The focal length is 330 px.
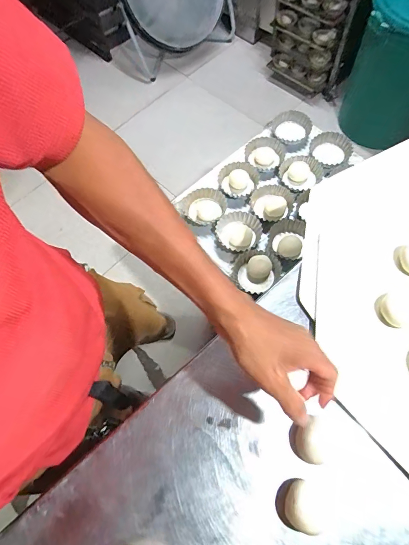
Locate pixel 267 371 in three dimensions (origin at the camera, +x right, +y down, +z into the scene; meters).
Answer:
(0.056, 0.089, 0.293)

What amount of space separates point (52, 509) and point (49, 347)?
215mm

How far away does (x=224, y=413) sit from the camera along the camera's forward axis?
1.265 feet

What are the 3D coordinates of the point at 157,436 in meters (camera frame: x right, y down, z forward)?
(-0.055, 0.190, 0.381)

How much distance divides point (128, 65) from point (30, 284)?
1.975 m

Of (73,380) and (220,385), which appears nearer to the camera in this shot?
(73,380)

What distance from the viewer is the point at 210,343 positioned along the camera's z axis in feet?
1.388

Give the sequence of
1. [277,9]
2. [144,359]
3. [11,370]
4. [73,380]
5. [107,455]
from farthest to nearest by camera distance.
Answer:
[277,9], [144,359], [107,455], [73,380], [11,370]

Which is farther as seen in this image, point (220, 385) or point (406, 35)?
point (406, 35)

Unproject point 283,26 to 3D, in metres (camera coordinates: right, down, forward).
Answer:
(0.385, -1.200, 1.605)

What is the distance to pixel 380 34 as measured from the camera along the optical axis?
4.130ft

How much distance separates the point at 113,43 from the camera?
1.817m

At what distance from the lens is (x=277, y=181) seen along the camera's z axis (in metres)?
0.782

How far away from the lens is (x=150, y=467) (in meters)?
0.369

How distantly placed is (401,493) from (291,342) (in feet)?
0.713

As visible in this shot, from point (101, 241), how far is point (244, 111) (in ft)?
3.417

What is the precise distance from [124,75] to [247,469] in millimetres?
2075

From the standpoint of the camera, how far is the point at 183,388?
39.9 centimetres

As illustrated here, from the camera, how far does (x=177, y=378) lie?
0.406 m

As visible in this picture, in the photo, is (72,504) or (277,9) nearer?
(72,504)

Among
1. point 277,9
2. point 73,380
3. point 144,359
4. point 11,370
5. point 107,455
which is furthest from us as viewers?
point 277,9

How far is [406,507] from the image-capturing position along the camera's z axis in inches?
13.64

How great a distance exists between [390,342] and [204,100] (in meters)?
1.791
